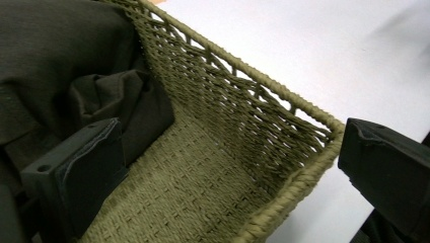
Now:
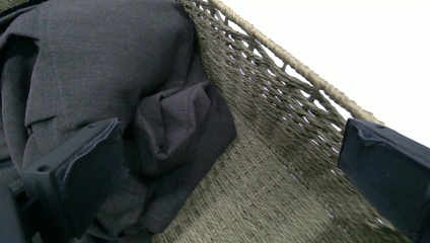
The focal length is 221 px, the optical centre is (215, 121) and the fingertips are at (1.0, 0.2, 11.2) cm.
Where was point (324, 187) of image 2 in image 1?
[249, 157]
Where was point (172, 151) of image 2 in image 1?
[98, 113]
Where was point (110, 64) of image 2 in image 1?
[42, 39]
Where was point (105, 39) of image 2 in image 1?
[41, 21]
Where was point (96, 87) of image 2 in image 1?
[27, 54]
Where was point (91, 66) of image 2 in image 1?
[24, 38]
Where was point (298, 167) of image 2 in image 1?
[227, 142]
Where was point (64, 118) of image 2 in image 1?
out of view
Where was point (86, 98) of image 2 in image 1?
[16, 61]
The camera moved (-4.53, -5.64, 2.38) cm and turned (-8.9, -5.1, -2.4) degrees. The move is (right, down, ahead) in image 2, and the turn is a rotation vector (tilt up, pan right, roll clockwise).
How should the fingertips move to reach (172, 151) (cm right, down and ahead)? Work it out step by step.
In image 1: (98, 113)
Lens distortion: small
Corrected for the turn = (98, 113) rotated by (8.9, 5.1, 2.4) degrees = (121, 75)
Parallax in y = 75 - 151 = -76 px
Pixels from centre = 75 - 121 = -46 px
Depth = (focal length × move down - pixels from centre × move ahead) / parallax = (221 × (-5.64) - (-46) × 2.38) / (-76) = (-1246.44 - (-109.48)) / (-76) = -1136.96 / (-76) = 15.0 cm
Right of the camera = (x - centre x) × depth / focal length = (172 - 215) × 15.0 / 221 = -2.9 cm
Down from the camera = (y - centre y) × depth / focal length = (151 - 121) × 15.0 / 221 = 2.0 cm
Offset = (right, down, depth) - fingertips = (-2.9, 2.0, 15.0) - (1.0, 0.2, 11.2) = (-3.9, 1.8, 3.8) cm
Between the fingers? no
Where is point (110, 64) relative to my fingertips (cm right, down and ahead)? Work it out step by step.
In image 1: (42, 39)
Lens distortion: small
Corrected for the turn = (42, 39) rotated by (8.9, 5.1, 2.4) degrees = (65, -3)
Parallax in y = -3 - 64 = -67 px
Pixels from centre = -3 - 121 = -124 px
Depth = (focal length × move down - pixels from centre × move ahead) / parallax = (221 × (-5.64) - (-124) × 2.38) / (-67) = (-1246.44 - (-295.12)) / (-67) = -951.32 / (-67) = 14.2 cm
Right of the camera ≈ -6.9 cm
Down from the camera ≈ -3.8 cm
Offset = (right, down, depth) - fingertips = (-6.9, -3.8, 14.2) - (1.0, 0.2, 11.2) = (-7.9, -4.0, 3.0) cm
Between the fingers? no
